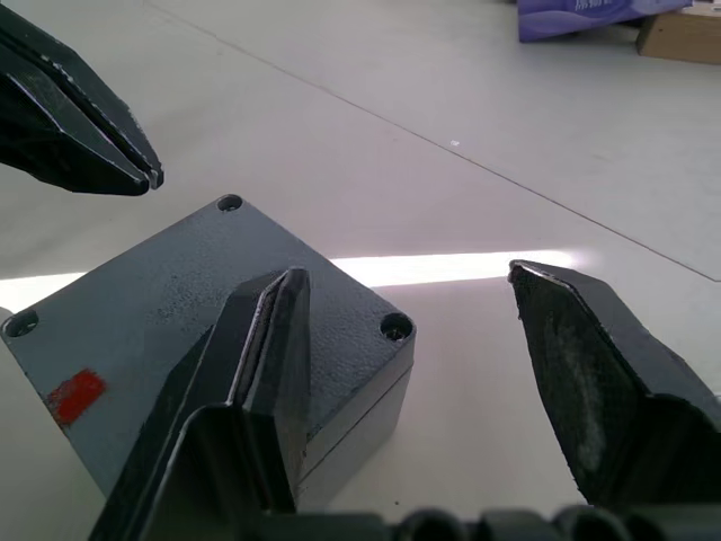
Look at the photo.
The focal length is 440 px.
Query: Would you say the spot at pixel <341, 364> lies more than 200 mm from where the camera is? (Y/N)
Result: N
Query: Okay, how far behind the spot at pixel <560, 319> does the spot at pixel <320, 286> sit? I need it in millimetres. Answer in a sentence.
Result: The depth gap between the spot at pixel <560, 319> and the farther spot at pixel <320, 286> is 37 mm.
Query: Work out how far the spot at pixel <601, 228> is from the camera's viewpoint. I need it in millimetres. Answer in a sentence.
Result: Along the camera's viewing axis, the spot at pixel <601, 228> is 211 mm out.
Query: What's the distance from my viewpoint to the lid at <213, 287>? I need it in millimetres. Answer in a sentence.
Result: The distance from the camera to the lid at <213, 287> is 115 mm.
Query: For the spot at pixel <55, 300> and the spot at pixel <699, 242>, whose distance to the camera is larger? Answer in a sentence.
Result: Seen from the camera, of the spot at pixel <55, 300> and the spot at pixel <699, 242> the further one is the spot at pixel <699, 242>.
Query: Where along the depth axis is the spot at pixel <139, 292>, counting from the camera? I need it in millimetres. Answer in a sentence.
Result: The spot at pixel <139, 292> lies at roughly 113 mm from the camera.
